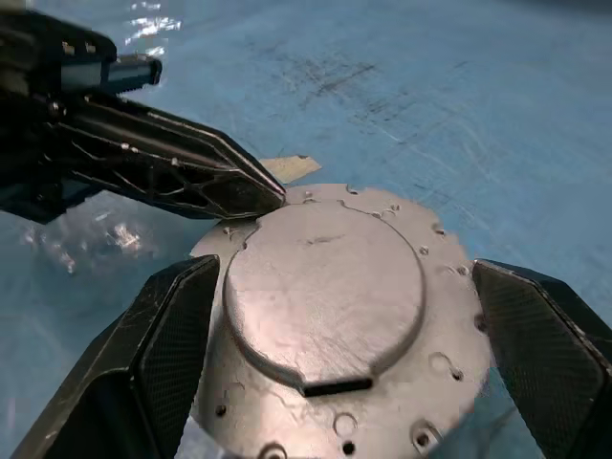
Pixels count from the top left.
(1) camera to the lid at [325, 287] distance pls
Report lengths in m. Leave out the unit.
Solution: 0.097
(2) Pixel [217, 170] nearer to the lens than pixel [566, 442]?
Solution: no
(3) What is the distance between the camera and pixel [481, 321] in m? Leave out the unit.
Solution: 0.093
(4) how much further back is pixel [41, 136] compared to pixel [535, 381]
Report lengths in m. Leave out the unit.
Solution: 0.041
